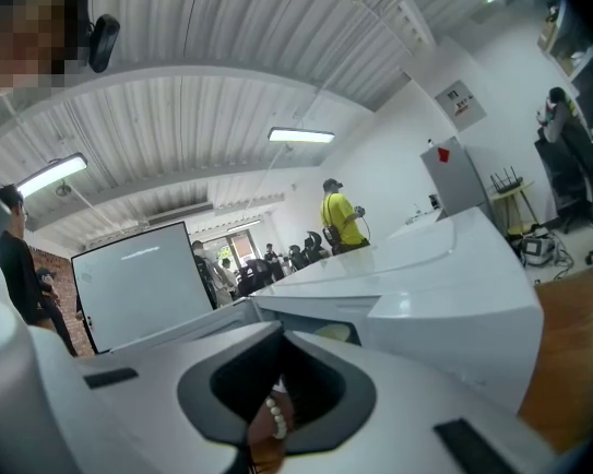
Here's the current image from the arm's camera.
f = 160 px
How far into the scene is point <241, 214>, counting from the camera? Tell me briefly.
Around 4.13 meters.

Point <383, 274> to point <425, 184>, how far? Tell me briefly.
Best guess: 3.01 meters.

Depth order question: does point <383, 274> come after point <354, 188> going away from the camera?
No.

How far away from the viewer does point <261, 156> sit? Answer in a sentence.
I'd estimate 2.84 meters.

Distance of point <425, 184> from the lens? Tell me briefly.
Depth: 2.24 meters.

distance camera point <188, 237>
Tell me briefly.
1.31 meters or so.

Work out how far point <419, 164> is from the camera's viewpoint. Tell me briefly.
Close to 2.20 meters.

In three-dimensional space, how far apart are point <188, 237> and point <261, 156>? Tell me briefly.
About 2.16 meters.

